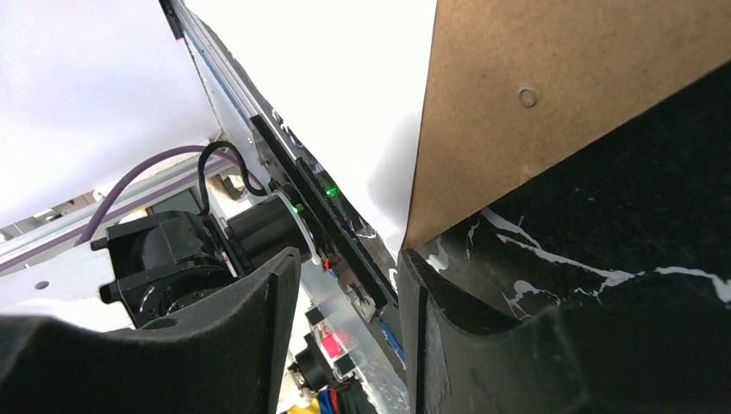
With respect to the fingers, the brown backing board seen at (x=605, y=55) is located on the right.
